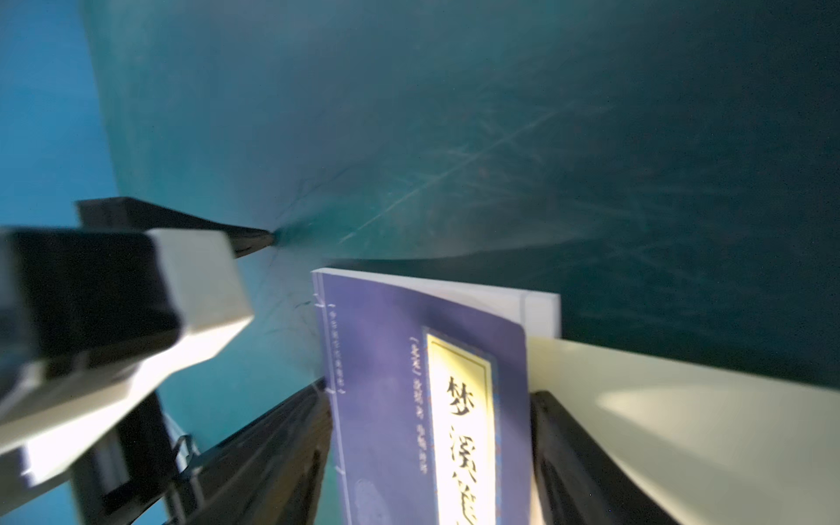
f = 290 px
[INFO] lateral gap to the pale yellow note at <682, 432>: 7.4 centimeters right
